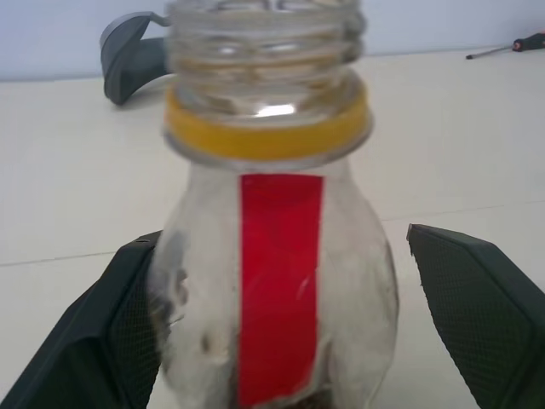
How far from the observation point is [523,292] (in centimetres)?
6.2

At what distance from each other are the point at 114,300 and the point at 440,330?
0.076 m

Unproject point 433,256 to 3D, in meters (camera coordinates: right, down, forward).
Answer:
(0.042, 0.013, 0.086)

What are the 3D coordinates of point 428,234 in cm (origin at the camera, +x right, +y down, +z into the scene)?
(4.2, 0.8, 8.8)

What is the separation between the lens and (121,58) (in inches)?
14.33

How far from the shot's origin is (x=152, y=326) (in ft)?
0.242

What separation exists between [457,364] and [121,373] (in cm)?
7.3

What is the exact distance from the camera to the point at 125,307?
6.4cm

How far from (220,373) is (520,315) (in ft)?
0.213

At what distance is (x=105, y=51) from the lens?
1.210 ft

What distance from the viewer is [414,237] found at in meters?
0.095

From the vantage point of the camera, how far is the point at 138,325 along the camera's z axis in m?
0.068

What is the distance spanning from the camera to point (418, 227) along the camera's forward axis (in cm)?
9.4

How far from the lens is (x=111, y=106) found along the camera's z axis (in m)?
0.399

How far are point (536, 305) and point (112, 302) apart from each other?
0.078 metres

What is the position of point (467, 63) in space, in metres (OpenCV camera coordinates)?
(0.296, -0.216, 0.499)
